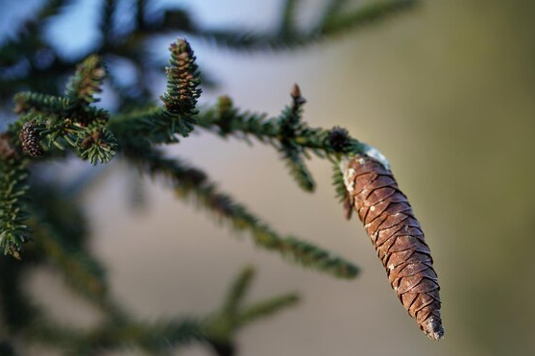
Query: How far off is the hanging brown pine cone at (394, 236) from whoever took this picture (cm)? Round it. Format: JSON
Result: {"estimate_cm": 32}
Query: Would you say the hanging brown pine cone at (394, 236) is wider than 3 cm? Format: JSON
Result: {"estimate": false}
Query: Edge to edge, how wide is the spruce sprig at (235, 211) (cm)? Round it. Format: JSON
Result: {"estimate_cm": 1}
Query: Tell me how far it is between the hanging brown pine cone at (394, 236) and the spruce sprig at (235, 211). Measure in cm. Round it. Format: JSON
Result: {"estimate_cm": 11}
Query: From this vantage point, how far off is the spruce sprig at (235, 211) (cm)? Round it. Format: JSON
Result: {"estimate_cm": 42}
